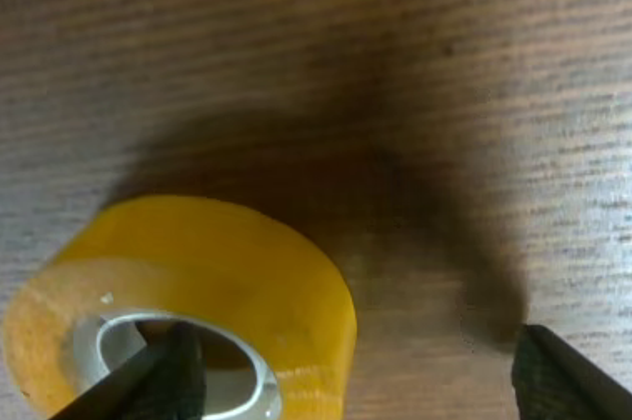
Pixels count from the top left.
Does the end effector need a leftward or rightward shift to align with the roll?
Should be left.
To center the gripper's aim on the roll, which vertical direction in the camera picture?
Needs to go up.
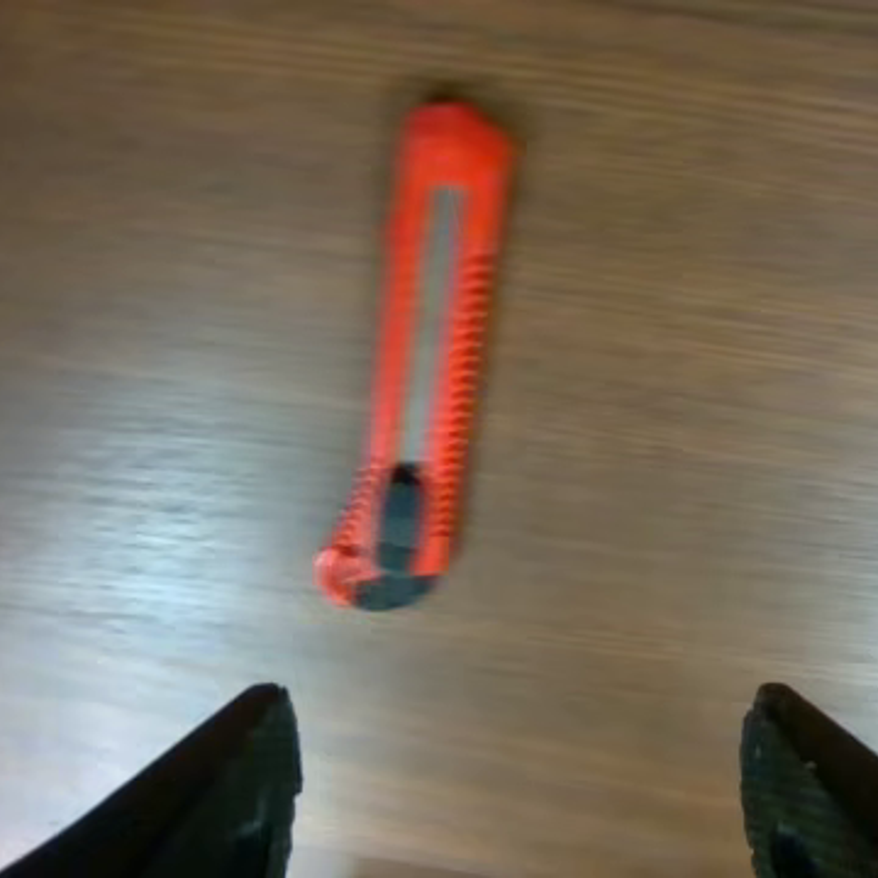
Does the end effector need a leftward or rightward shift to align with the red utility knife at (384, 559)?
Should be left.
